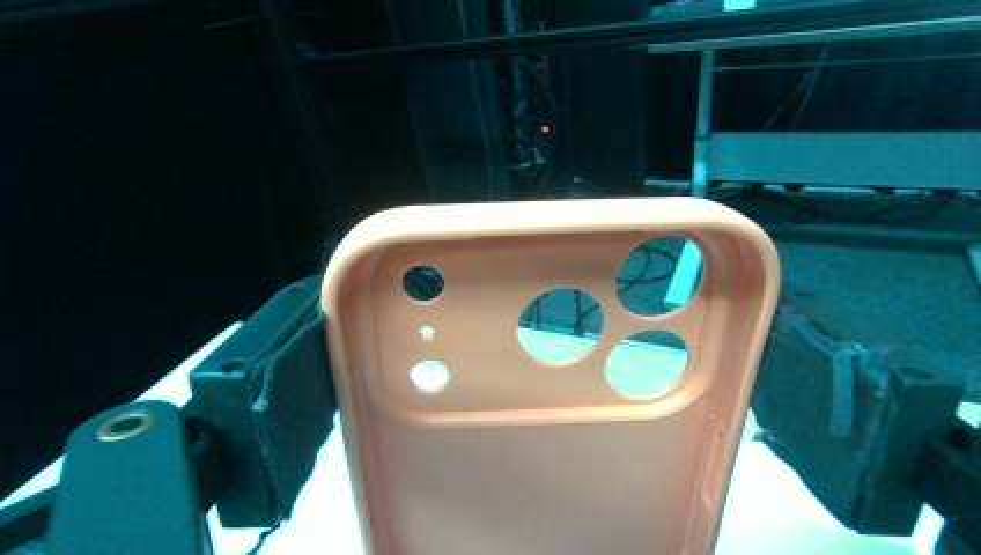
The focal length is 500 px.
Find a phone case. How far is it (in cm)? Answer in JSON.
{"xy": [512, 459], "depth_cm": 10.2}
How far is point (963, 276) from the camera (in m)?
1.397
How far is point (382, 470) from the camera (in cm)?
10.2
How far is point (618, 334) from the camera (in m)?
0.093
